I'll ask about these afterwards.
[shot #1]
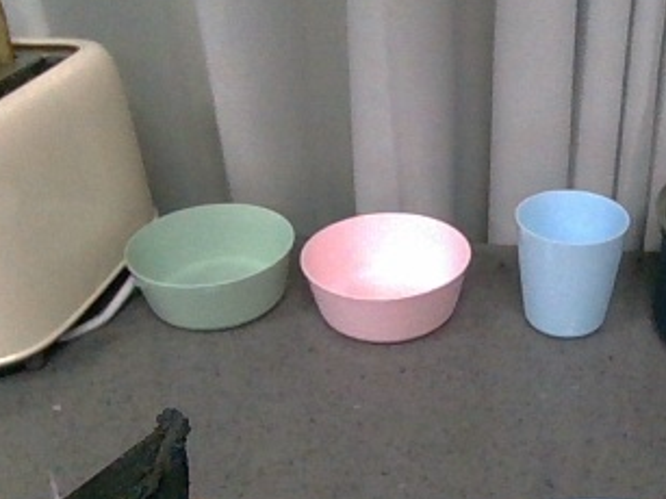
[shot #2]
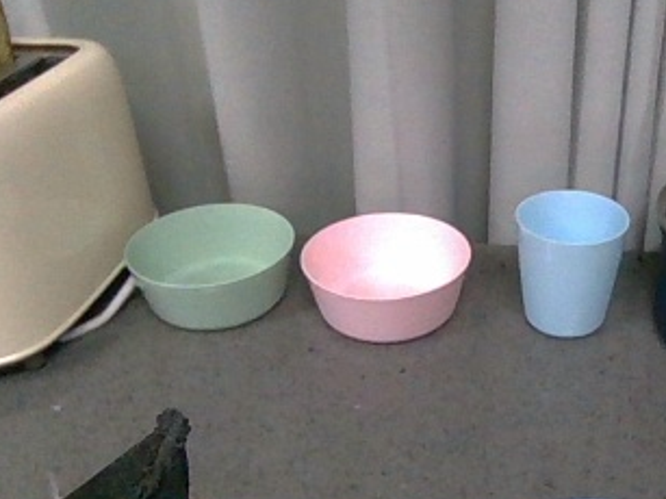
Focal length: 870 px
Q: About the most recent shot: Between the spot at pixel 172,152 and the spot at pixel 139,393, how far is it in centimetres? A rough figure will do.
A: 25
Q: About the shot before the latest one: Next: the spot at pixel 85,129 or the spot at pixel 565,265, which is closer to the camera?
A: spot at pixel 565,265
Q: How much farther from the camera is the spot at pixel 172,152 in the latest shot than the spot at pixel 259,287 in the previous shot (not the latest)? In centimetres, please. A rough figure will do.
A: 14
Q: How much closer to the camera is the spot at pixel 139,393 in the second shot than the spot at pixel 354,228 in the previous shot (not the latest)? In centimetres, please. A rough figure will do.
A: 9
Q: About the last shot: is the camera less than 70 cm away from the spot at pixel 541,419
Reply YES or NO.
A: YES
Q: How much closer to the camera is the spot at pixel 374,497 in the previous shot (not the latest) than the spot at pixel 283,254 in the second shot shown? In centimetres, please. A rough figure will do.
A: 16
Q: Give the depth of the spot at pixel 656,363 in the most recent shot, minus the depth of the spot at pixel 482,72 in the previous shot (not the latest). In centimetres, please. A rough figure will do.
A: -11
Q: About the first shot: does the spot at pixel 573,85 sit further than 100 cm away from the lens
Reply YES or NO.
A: NO
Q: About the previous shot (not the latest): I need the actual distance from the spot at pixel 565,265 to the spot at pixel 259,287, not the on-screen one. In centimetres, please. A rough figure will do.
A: 21
